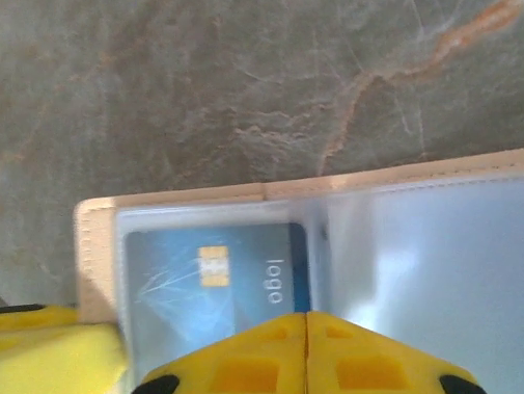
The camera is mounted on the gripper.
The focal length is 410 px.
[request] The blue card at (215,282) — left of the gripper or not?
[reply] Yes.
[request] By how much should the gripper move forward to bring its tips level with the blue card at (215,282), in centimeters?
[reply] Approximately 1.8 centimeters.
